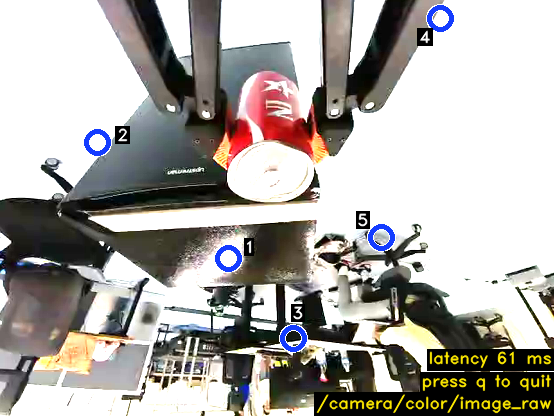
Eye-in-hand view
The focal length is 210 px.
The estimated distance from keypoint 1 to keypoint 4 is 1.141 metres.
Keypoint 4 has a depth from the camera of 0.776 metres.
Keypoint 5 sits 2.063 metres from the camera.
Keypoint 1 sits 0.527 metres from the camera.
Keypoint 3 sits 1.674 metres from the camera.
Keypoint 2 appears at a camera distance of 1.153 metres.
